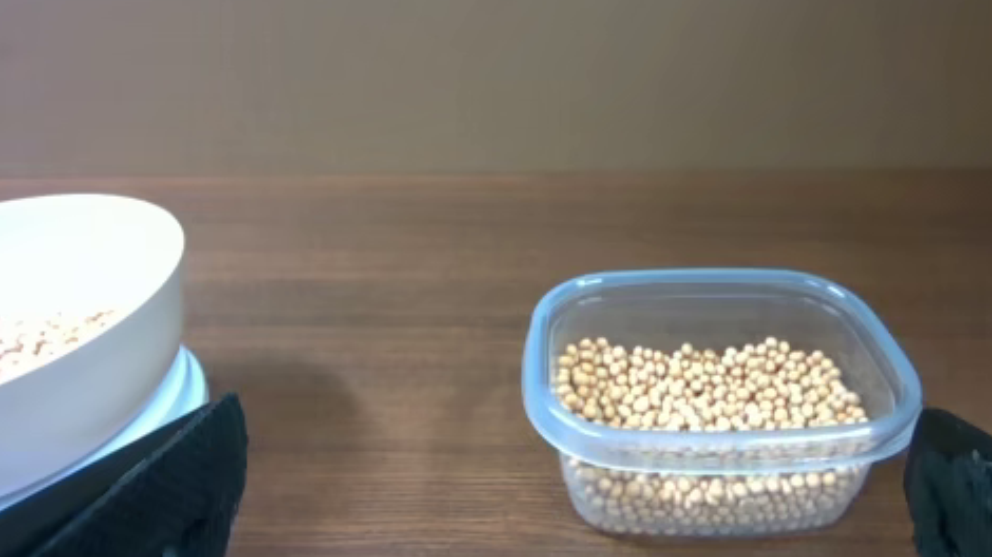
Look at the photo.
Prompt: Going 30 cm along the direction the fingers point: short of the bowl at (684,484) still?
Response: no

Prompt: Please state the horizontal and vertical adjustment that aligns the gripper's axis with the bowl at (684,484). Use centimeters.
Response: right by 4 cm, down by 14 cm

